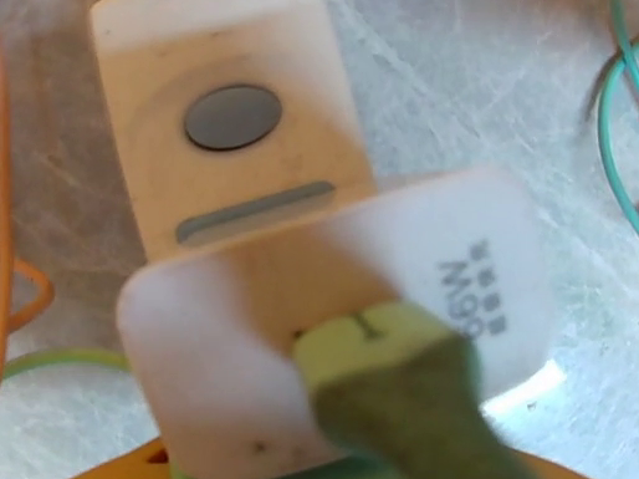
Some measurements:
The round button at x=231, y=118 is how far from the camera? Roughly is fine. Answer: 10 cm
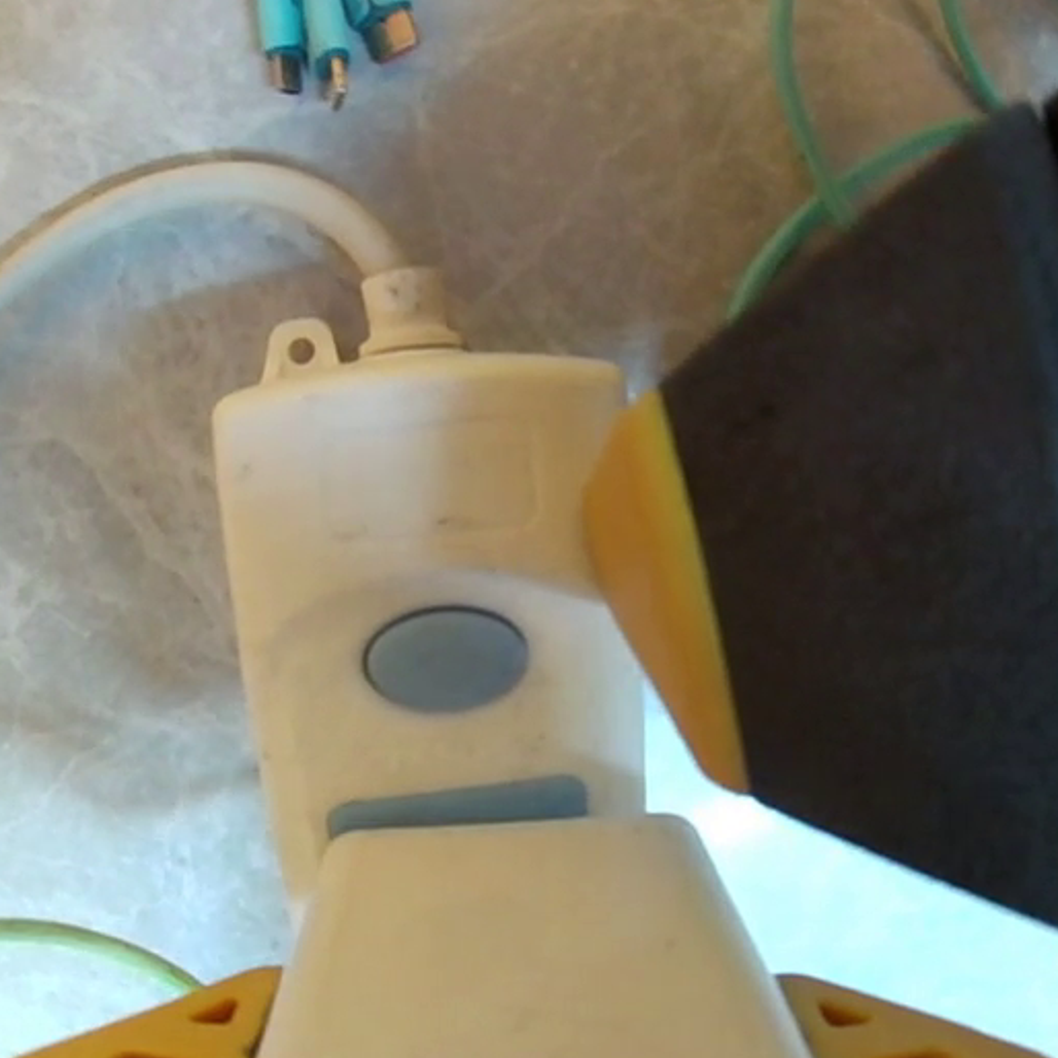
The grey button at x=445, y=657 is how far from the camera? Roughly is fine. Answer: 10 cm
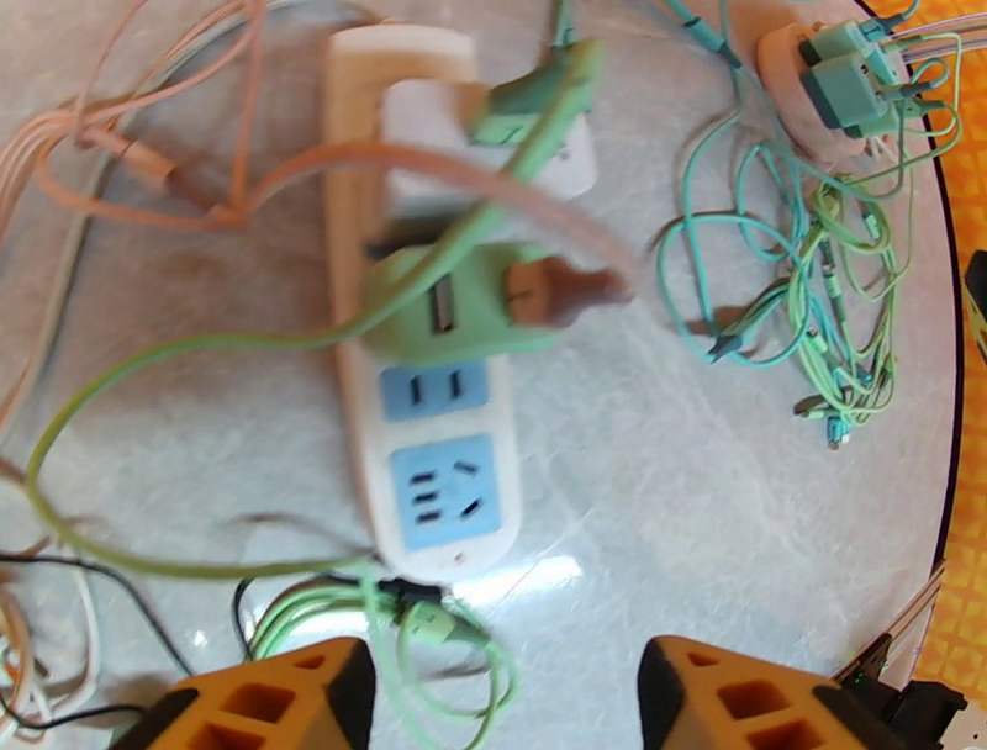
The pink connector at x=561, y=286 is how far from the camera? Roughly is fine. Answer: 10 cm
